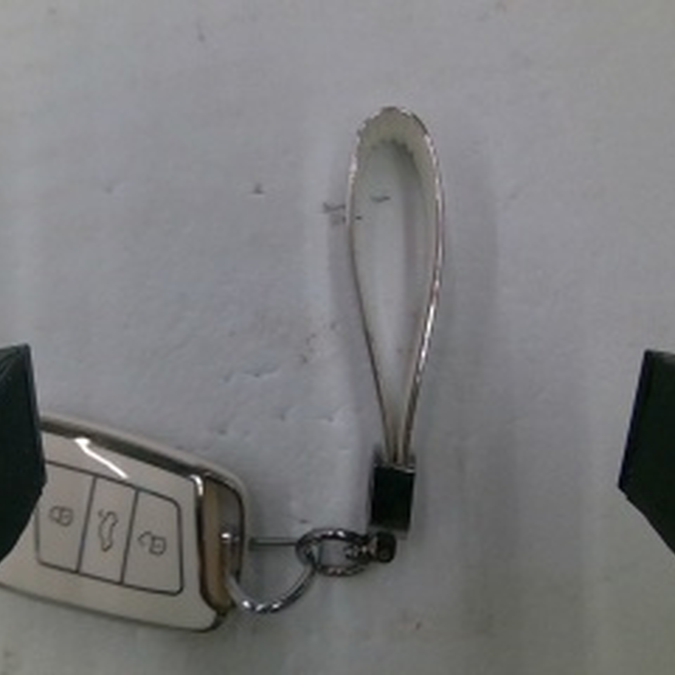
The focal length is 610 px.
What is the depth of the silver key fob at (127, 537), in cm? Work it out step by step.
Physical size ≈ 3.8 cm
Edges: (106, 611), (155, 444)
Size in pixels = √((155 − 106)² + (611 − 444)²) = 174 px
Distance from the camera = focal length × physical size ÷ size in pixels = 610 × 3.8 ÷ 174 = 13.3 cm
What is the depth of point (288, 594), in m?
0.14
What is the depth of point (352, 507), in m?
0.14
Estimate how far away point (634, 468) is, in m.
0.09
